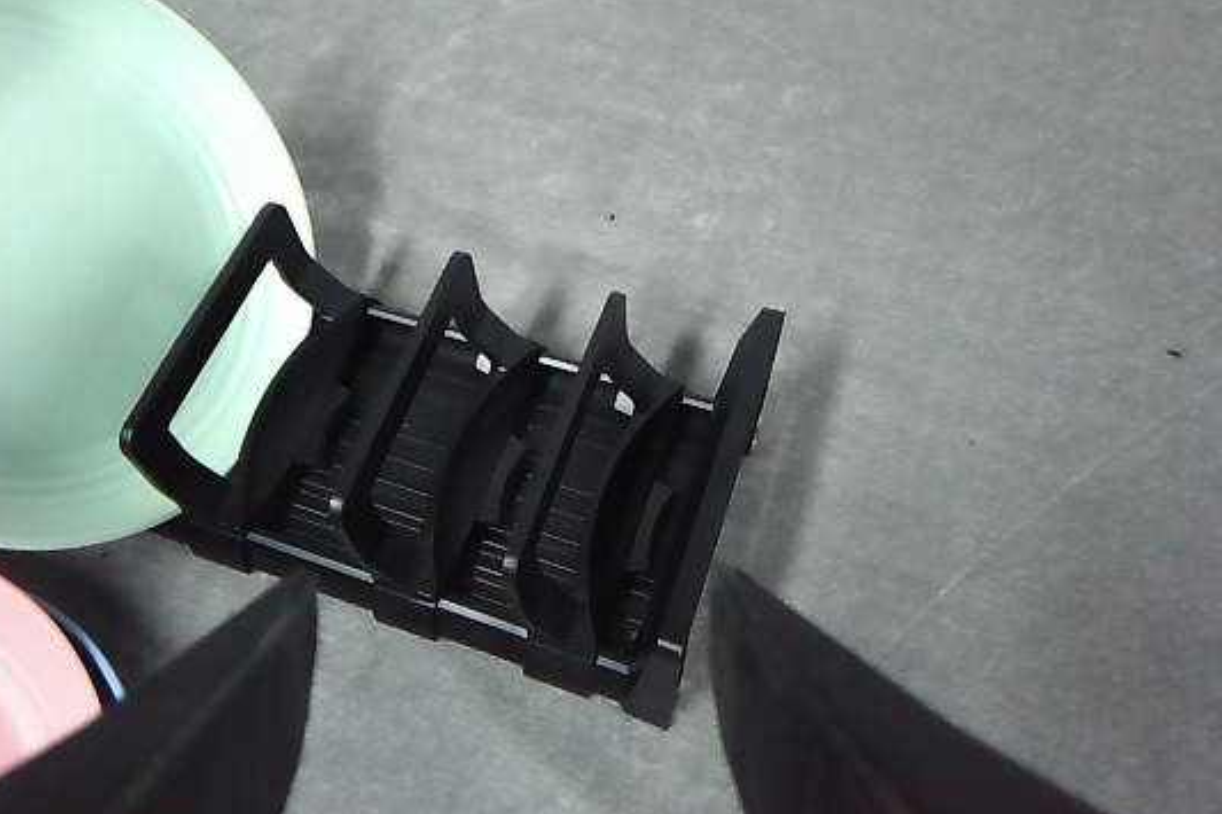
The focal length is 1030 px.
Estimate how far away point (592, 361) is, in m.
0.328
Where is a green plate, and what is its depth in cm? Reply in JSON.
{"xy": [17, 163], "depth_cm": 36.0}
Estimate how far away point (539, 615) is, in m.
0.323
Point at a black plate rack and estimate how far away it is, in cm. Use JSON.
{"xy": [551, 478], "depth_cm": 30.8}
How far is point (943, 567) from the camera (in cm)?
36.0
